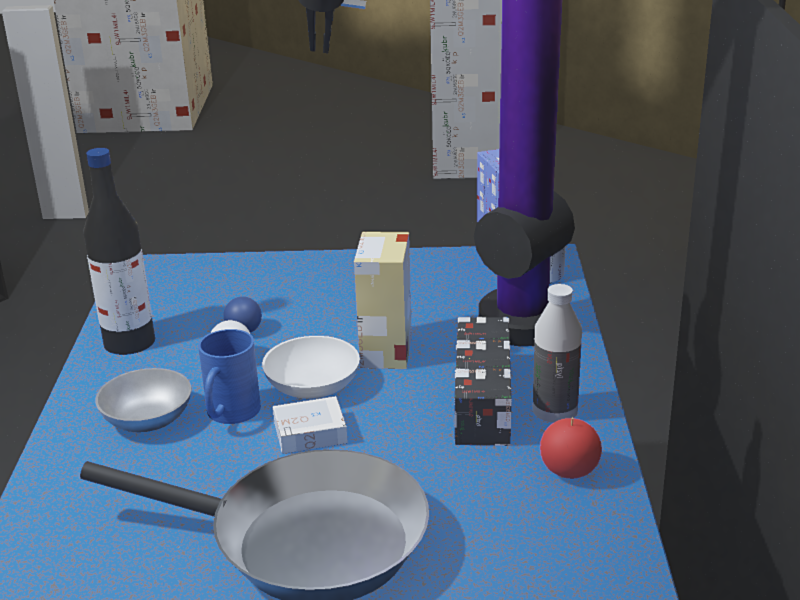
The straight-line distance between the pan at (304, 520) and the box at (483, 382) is 0.29 meters.
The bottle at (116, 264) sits 1.62 meters from the camera.
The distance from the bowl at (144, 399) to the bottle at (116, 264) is 0.20 meters.
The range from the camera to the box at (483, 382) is 1.46 meters.
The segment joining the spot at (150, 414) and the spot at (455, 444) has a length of 0.41 meters.
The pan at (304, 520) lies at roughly 1.34 meters from the camera.
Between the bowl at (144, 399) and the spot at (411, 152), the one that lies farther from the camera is the spot at (411, 152).
